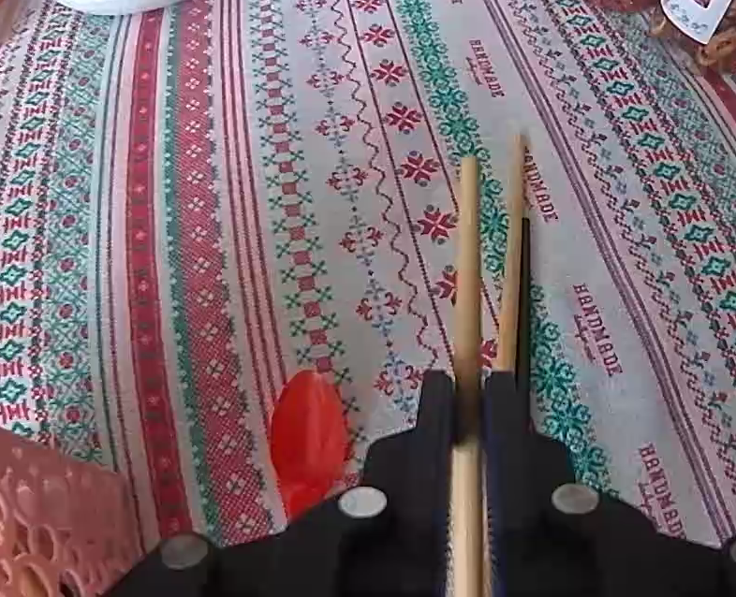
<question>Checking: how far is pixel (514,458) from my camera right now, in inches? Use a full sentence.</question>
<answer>From the viewpoint of this photo, pixel (514,458) is 3.7 inches away.</answer>
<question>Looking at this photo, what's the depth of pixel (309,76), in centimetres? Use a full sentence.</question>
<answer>Looking through the camera, pixel (309,76) is about 26.5 centimetres away.</answer>
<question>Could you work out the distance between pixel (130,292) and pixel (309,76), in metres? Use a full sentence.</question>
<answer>Pixel (309,76) lies at a distance from pixel (130,292) of about 0.132 metres.</answer>
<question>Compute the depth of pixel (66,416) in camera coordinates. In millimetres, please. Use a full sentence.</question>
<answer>Relative to the camera, pixel (66,416) sits at a depth of 205 millimetres.</answer>
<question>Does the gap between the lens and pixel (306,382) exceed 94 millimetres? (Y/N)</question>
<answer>Y</answer>
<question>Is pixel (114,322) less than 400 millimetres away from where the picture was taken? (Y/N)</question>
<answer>Y</answer>
